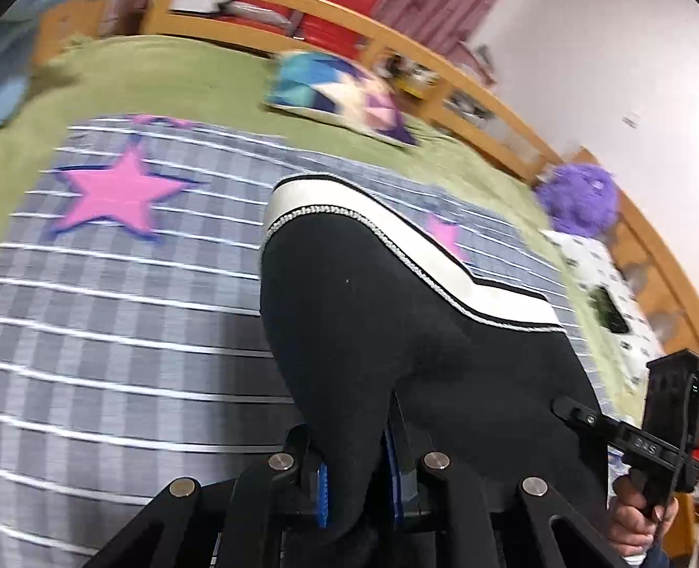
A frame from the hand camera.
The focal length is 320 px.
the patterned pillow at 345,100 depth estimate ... 0.626 m
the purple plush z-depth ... 1.093 m
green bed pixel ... 160,76
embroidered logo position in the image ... No embroidered logo visible
